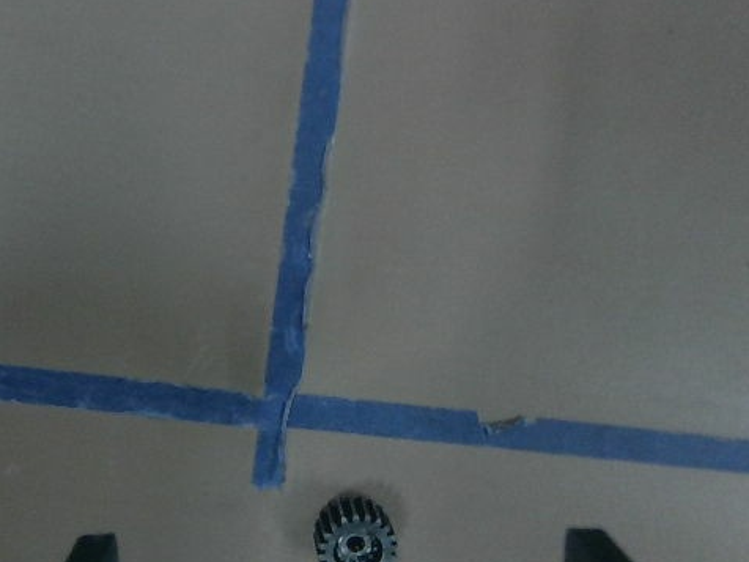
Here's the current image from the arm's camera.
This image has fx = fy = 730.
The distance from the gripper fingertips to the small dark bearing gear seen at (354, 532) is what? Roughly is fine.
I'd put it at 4 centimetres.
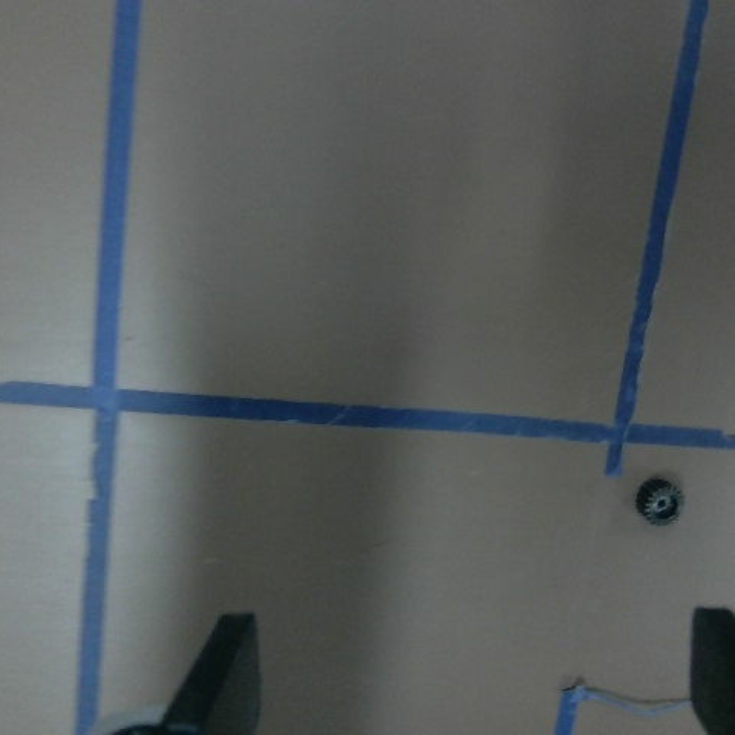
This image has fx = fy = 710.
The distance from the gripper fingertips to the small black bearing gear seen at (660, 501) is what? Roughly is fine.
I'd put it at 23 centimetres.
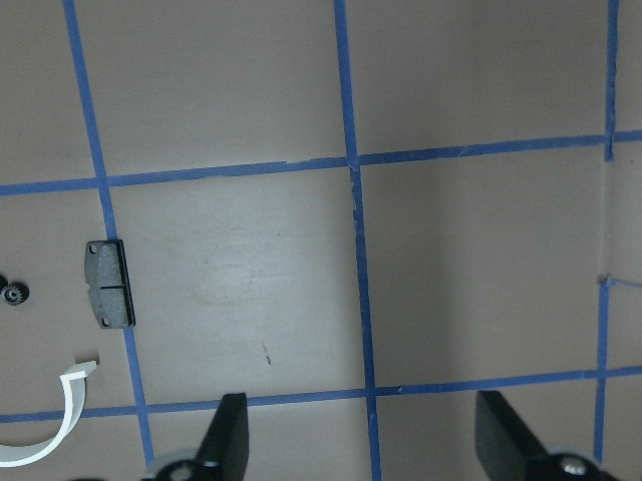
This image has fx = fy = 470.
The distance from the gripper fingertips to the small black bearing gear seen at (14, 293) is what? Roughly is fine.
I'd put it at 44 centimetres.
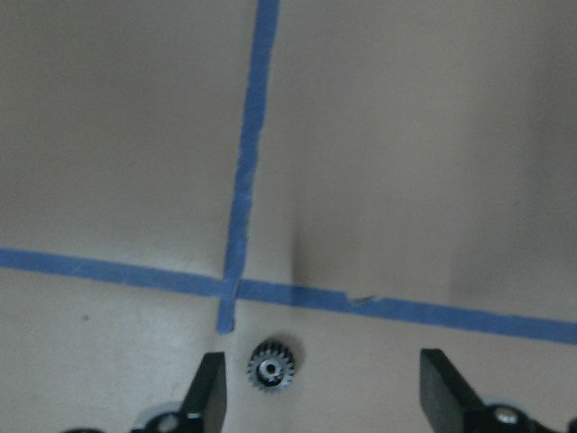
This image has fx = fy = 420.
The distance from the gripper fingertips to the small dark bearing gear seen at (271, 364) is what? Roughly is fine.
I'd put it at 5 centimetres.
